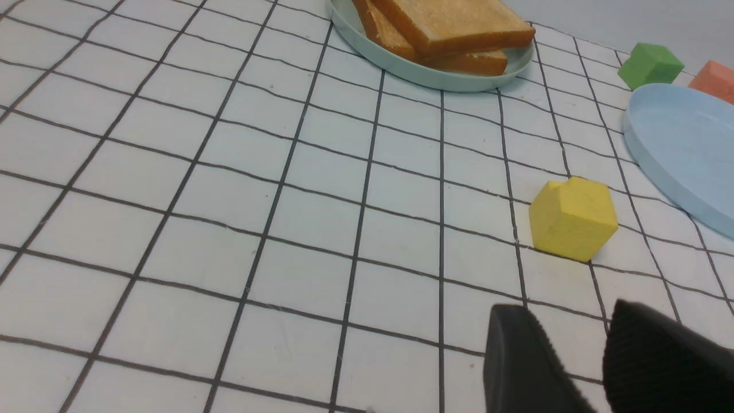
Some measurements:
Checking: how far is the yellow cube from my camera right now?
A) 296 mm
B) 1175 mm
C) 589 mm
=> A) 296 mm
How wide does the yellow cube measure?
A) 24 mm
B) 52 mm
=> B) 52 mm
